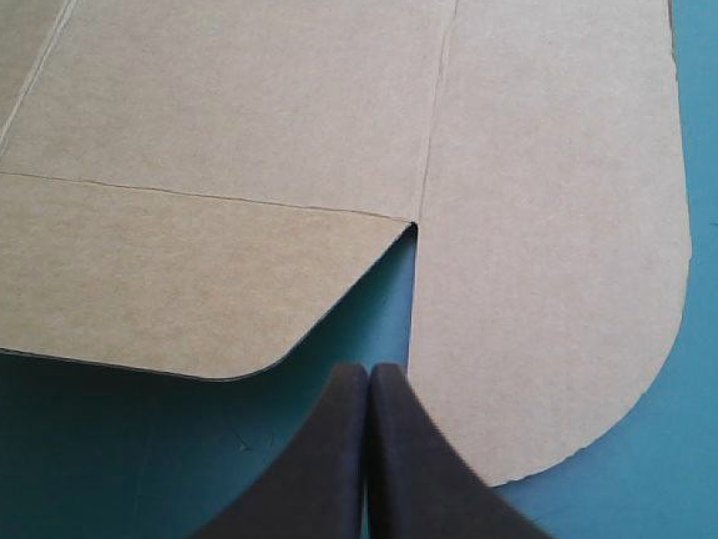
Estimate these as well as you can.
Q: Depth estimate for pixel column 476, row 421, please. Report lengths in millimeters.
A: 207
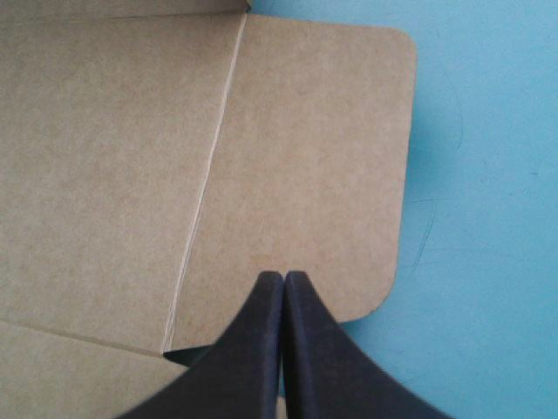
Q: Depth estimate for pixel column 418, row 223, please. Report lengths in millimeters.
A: 223
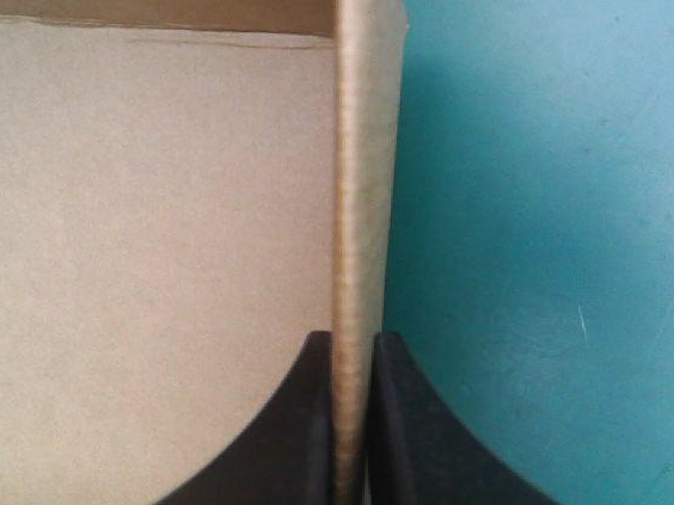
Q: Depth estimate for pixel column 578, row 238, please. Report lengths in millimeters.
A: 185
